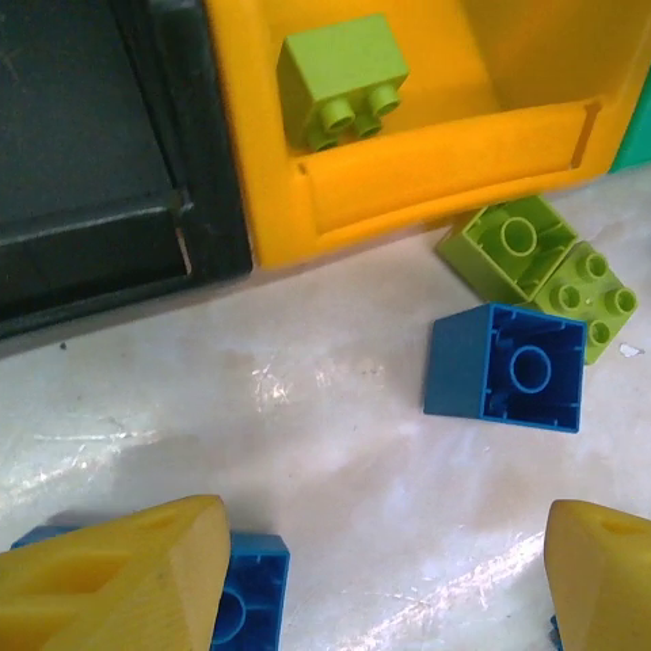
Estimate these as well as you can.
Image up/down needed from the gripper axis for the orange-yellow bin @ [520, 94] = up
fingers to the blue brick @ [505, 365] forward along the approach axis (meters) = 0.060
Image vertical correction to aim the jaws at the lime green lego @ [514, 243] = up
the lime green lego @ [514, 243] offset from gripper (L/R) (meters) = right by 0.043
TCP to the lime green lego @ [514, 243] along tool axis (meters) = 0.107
